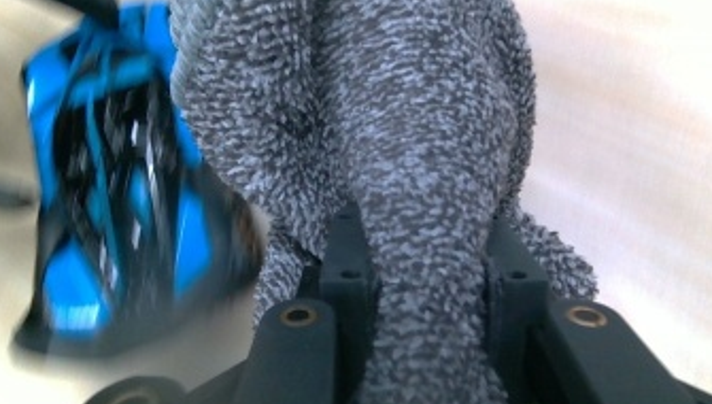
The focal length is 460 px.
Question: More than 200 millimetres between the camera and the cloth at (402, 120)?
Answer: No

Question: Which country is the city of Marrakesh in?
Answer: Marrakesh is in Morocco.

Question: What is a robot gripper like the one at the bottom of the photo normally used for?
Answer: It is used to grasp, hold and move objects.

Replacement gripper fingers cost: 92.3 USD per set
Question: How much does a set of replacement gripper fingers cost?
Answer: 92.3 USD per set

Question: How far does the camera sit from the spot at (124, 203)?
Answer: Approximately 145 millimetres

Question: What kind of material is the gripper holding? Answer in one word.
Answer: Fabric

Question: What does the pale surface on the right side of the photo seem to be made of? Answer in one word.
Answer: Wood

